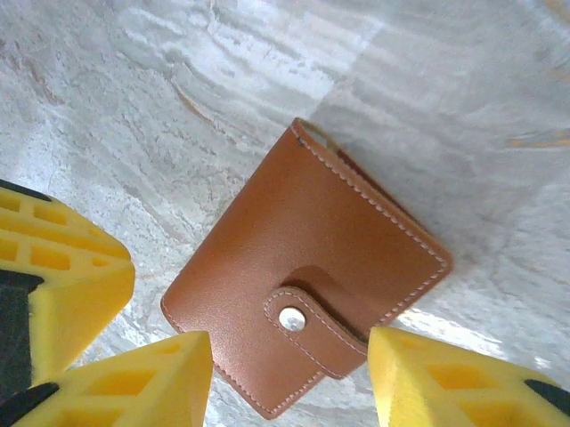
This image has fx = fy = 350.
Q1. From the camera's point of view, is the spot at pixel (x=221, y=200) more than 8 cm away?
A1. yes

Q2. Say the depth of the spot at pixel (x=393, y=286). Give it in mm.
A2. 113 mm

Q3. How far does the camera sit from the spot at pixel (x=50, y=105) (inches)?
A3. 7.5 in

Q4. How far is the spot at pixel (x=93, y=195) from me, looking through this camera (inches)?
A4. 7.5 in

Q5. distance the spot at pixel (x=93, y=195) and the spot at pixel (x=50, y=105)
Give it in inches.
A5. 2.2 in

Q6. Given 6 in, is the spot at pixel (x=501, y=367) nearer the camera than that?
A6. yes

